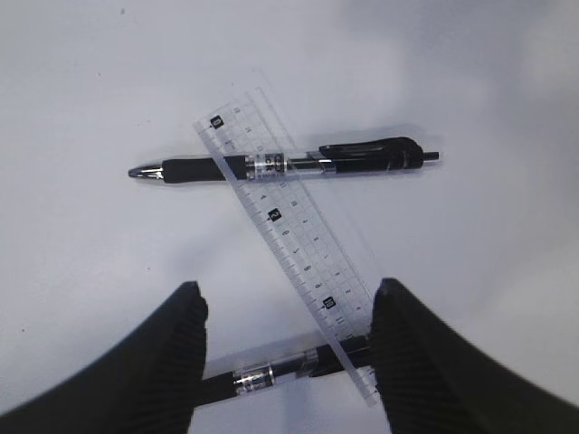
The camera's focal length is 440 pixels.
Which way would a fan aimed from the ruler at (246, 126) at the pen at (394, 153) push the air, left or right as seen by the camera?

Right.

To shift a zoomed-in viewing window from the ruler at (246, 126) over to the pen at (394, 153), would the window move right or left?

Right.

